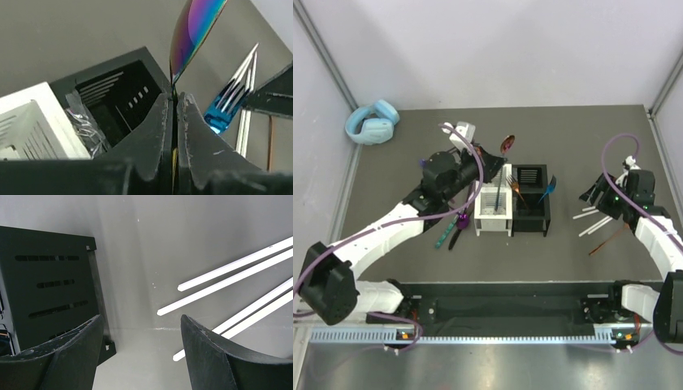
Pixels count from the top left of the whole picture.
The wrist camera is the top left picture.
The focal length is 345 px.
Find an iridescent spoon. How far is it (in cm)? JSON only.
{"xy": [206, 13], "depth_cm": 11.8}
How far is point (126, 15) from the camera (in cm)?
53.8
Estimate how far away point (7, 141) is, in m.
0.30
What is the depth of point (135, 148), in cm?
8.7
